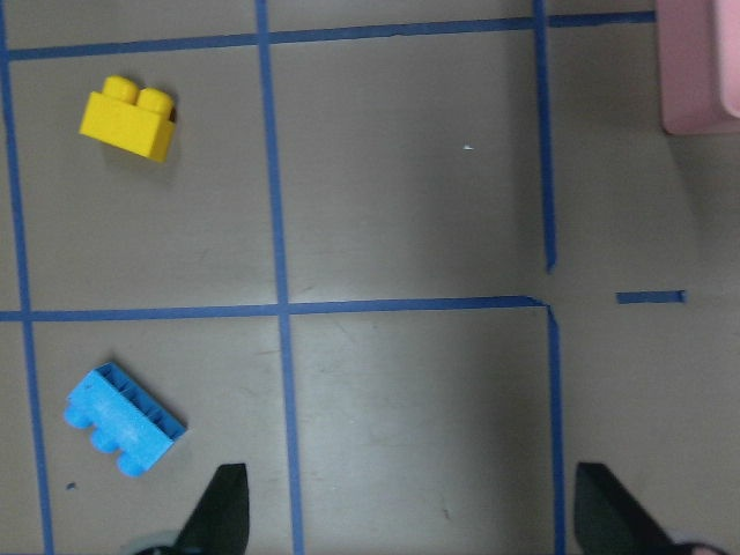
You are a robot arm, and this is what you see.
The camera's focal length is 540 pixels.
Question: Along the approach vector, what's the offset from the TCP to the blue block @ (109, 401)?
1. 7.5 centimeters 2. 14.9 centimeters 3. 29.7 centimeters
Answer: 3.

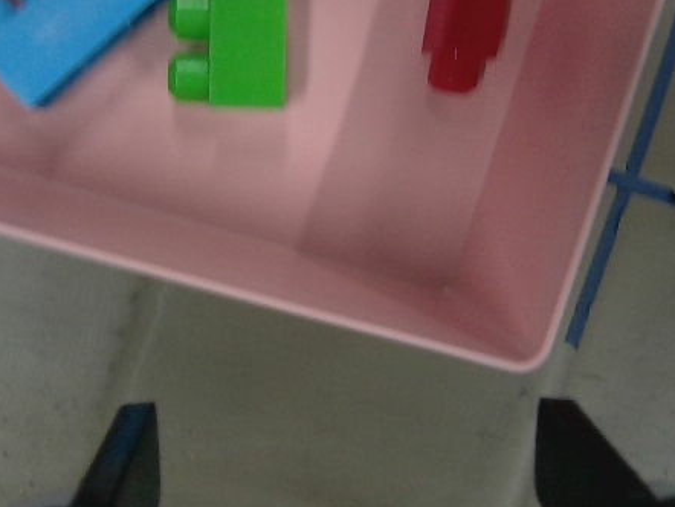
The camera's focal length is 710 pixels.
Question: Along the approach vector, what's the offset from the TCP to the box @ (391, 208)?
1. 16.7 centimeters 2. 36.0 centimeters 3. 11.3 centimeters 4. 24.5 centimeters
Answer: 4.

